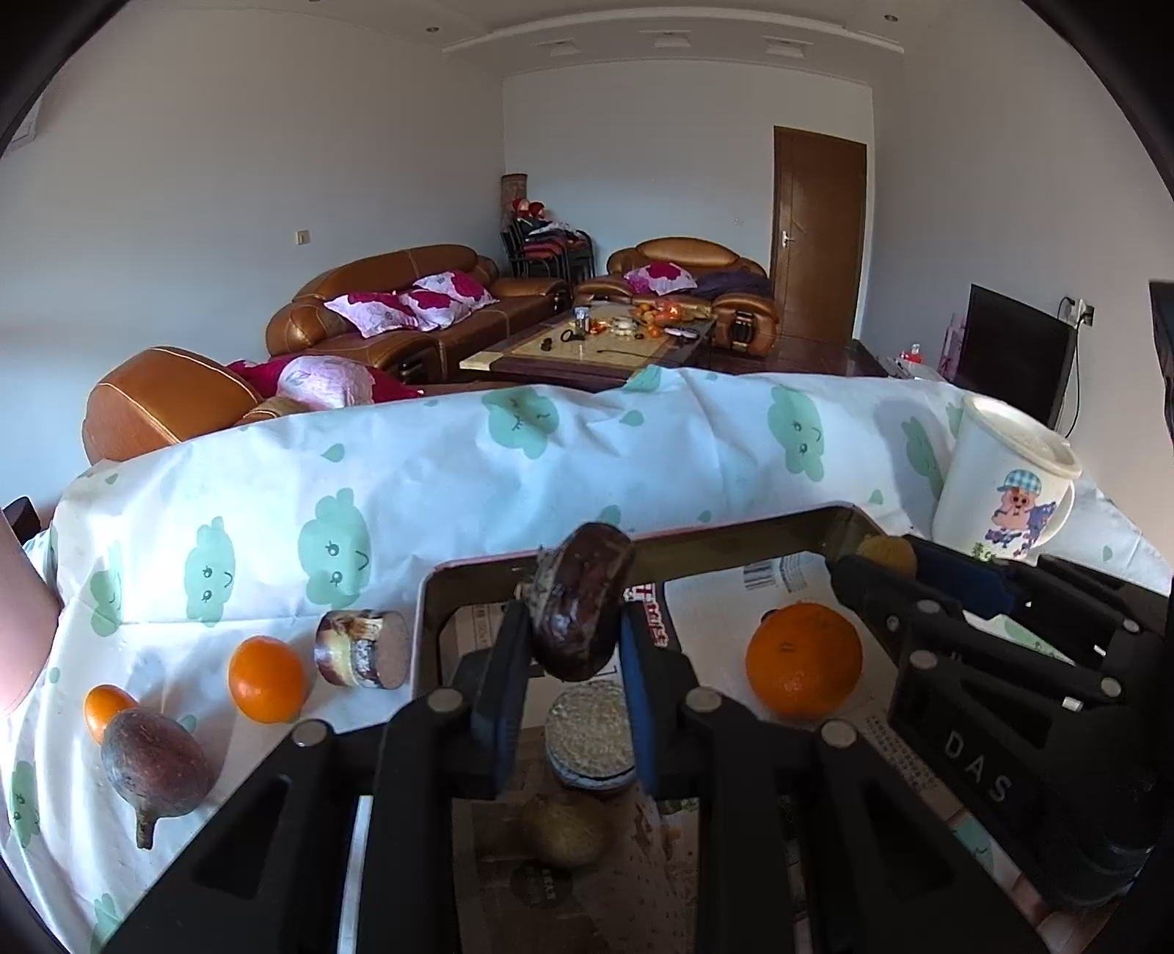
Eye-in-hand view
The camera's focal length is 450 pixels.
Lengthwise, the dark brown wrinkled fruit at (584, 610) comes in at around 0.041m.
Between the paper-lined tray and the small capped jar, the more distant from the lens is the paper-lined tray.
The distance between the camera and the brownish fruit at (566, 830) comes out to 0.102m.
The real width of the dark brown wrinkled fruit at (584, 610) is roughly 0.023m.
